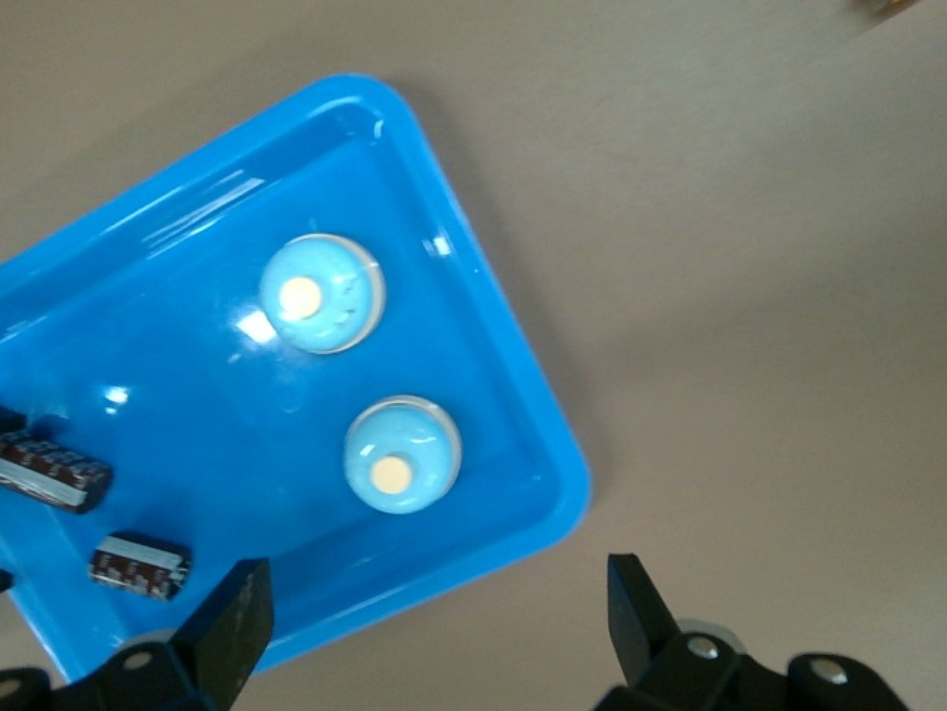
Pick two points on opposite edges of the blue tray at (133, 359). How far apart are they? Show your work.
Actual size ≈ 26.1 cm
Edges: (131, 189), (350, 631)
Apparent size = √((350 - 131)² + (631 - 189)²) = 493 px
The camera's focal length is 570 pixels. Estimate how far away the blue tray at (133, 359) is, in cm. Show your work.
Depth = focal length × actual size / apparent size = 570 × 26.1 / 493 = 30.2 cm
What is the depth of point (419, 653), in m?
0.35
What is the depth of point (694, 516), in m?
0.33
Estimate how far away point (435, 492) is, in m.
0.30
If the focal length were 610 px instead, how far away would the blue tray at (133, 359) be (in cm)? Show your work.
Depth = focal length × actual size / apparent size = 610 × 26.1 / 493 = 32.3 cm
